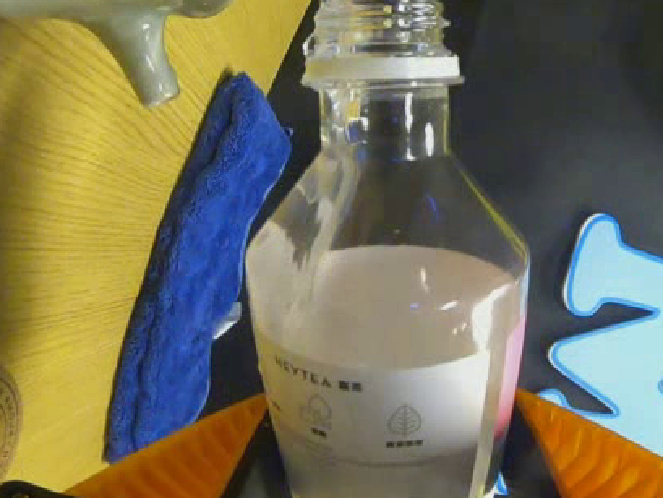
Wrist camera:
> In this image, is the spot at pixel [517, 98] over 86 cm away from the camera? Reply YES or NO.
NO.
